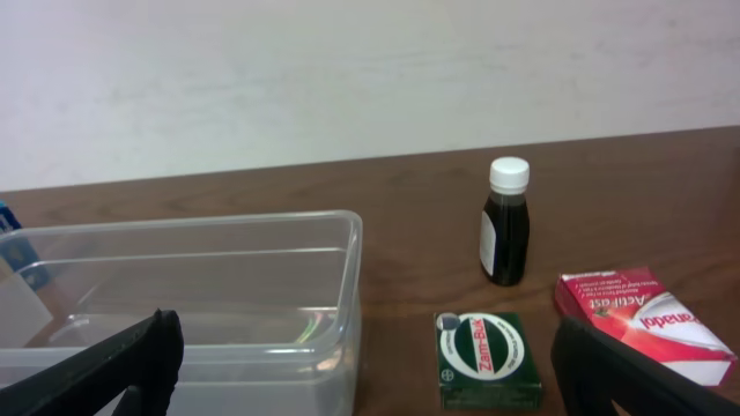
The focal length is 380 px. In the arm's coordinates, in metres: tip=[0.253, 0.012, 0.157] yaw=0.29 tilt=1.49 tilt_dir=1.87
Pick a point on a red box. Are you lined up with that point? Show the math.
Red box: pixel (645, 324)
Where the gripper would land if lowered vertically: below the picture
Gap right in the picture ≈ 0.166 m
Gap up in the picture ≈ 0.113 m
Picture right, in the arm's axes = (cos(yaw), sin(yaw)) = (cos(0.29), sin(0.29)) = (0.958, 0.286)
Picture up, in the arm's axes = (-sin(yaw), cos(yaw)) = (-0.286, 0.958)
Move = gap right * picture right + gap up * picture up = 0.166 * (0.958, 0.286) + 0.113 * (-0.286, 0.958) = (0.127, 0.156) m
Target = tip + move = (0.253, 0.012) + (0.127, 0.156) = (0.380, 0.168) m
Distance to move = sqrt(0.127^2 + 0.156^2) = 0.201 m
Lined up (within 0.02 m)? 0.201 >= 0.02, so no
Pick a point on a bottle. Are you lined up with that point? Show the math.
Bottle: pixel (505, 223)
Where the gripper would land if lowered vertically: below the picture
Gap right in the picture ≈ 0.098 m
Gap up in the picture ≈ 0.196 m
Picture right, in the arm's axes = (cos(yaw), sin(yaw)) = (cos(0.29), sin(0.29)) = (0.958, 0.286)
Picture up, in the arm's axes = (-sin(yaw), cos(yaw)) = (-0.286, 0.958)
Move = gap right * picture right + gap up * picture up = 0.098 * (0.958, 0.286) + 0.196 * (-0.286, 0.958) = (0.038, 0.216) m
Target = tip + move = (0.253, 0.012) + (0.038, 0.216) = (0.291, 0.228) m
Distance to move = sqrt(0.038^2 + 0.216^2) = 0.219 m
Lined up (within 0.02 m)? 0.219 >= 0.02, so no
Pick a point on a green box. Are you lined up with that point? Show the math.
Green box: pixel (486, 355)
Where the gripper would land if lowered vertically: below the picture
Gap right in the picture ≈ 0.059 m
Gap up in the picture ≈ 0.106 m
Picture right, in the arm's axes = (cos(yaw), sin(yaw)) = (cos(0.29), sin(0.29)) = (0.958, 0.286)
Picture up, in the arm's axes = (-sin(yaw), cos(yaw)) = (-0.286, 0.958)
Move = gap right * picture right + gap up * picture up = 0.059 * (0.958, 0.286) + 0.106 * (-0.286, 0.958) = (0.026, 0.118) m
Target = tip + move = (0.253, 0.012) + (0.026, 0.118) = (0.279, 0.130) m
Distance to move = sqrt(0.026^2 + 0.118^2) = 0.121 m
Lined up (within 0.02 m)? 0.121 >= 0.02, so no
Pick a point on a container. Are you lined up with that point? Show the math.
Container: pixel (184, 288)
Where the gripper would land if lowered vertically: below the picture
Gap right in the picture ≈ -0.189 m
Gap up in the picture ≈ 0.193 m
Picture right, in the arm's axes = (cos(yaw), sin(yaw)) = (cos(0.29), sin(0.29)) = (0.958, 0.286)
Picture up, in the arm's axes = (-sin(yaw), cos(yaw)) = (-0.286, 0.958)
Move = gap right * picture right + gap up * picture up = -0.189 * (0.958, 0.286) + 0.193 * (-0.286, 0.958) = (-0.236, 0.131) m
Target = tip + move = (0.253, 0.012) + (-0.236, 0.131) = (0.017, 0.143) m
Distance to move = sqrt((-0.236)^2 + 0.131^2) = 0.270 m
Lined up (within 0.02 m)? 0.270 >= 0.02, so no
